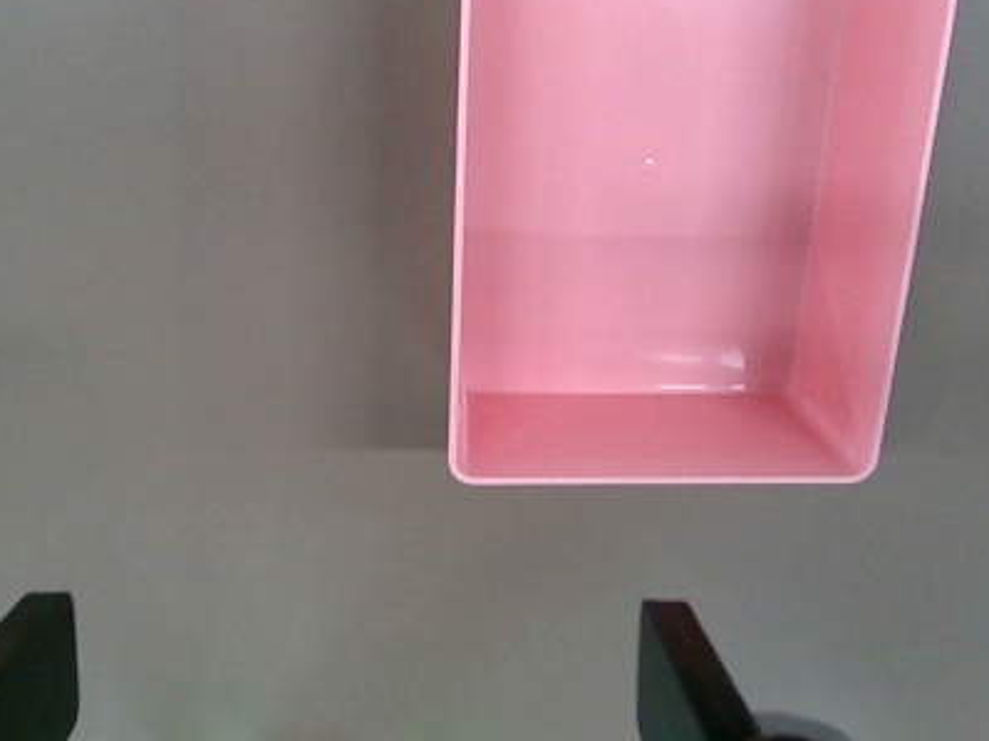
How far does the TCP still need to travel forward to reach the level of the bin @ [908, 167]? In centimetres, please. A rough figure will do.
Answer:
34 centimetres
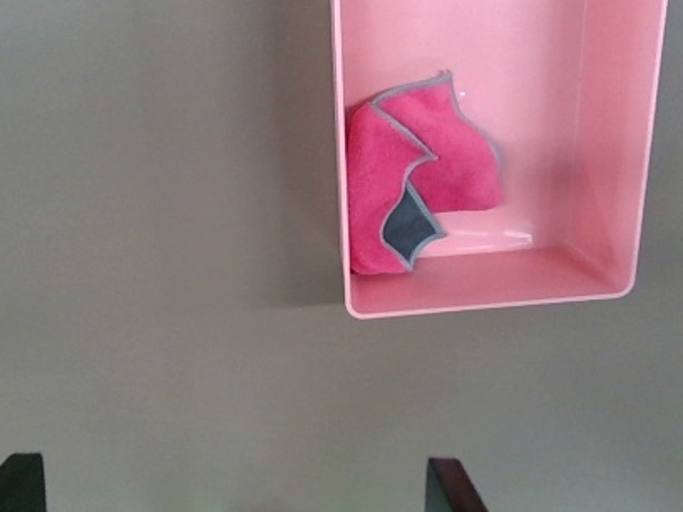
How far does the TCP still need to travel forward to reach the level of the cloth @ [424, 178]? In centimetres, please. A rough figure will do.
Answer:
42 centimetres
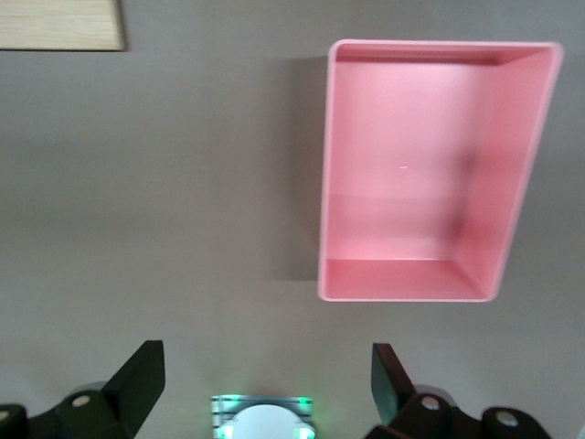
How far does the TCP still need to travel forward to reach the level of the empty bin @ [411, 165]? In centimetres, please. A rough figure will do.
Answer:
36 centimetres
